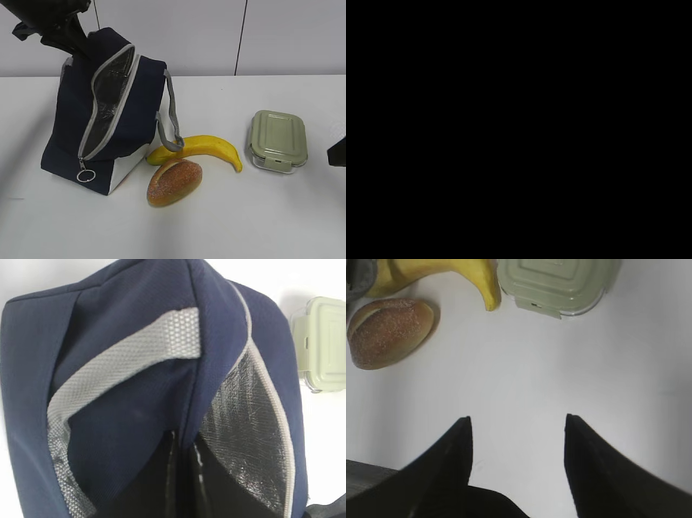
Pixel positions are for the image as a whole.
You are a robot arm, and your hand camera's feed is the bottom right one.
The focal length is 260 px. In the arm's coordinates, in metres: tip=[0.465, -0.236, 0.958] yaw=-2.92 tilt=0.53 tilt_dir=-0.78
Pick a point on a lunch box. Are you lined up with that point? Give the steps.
Lunch box: pixel (559, 282)
Spot straight below the gripper: (563, 404)
Error right in the picture ≈ 0.004 m
Error up in the picture ≈ 0.111 m
Picture right, in the arm's axes = (cos(yaw), sin(yaw)) = (cos(-2.92), sin(-2.92)) = (-0.976, -0.220)
Picture up, in the arm's axes = (-sin(yaw), cos(yaw)) = (0.220, -0.976)
Move = error right · picture right + error up · picture up = 0.004 · (-0.976, -0.220) + 0.111 · (0.220, -0.976) = (0.021, -0.109) m
New position = tip + move = (0.465, -0.236) + (0.021, -0.109) = (0.486, -0.345) m
Length of the move = √(0.021² + (-0.109)²) = 0.111 m
Lined up (within 0.02 m)? 0.111 ≥ 0.02, so no
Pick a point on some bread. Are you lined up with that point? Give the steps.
Bread: pixel (389, 331)
Spot straight below the gripper: (563, 404)
Error right in the picture ≈ -0.180 m
Error up in the picture ≈ 0.079 m
Picture right, in the arm's axes = (cos(yaw), sin(yaw)) = (cos(-2.92), sin(-2.92)) = (-0.976, -0.220)
Picture up, in the arm's axes = (-sin(yaw), cos(yaw)) = (0.220, -0.976)
Move = error right · picture right + error up · picture up = -0.180 · (-0.976, -0.220) + 0.079 · (0.220, -0.976) = (0.193, -0.038) m
New position = tip + move = (0.465, -0.236) + (0.193, -0.038) = (0.658, -0.274) m
Length of the move = √(0.193² + (-0.038)²) = 0.197 m
Lined up (within 0.02 m)? 0.197 ≥ 0.02, so no
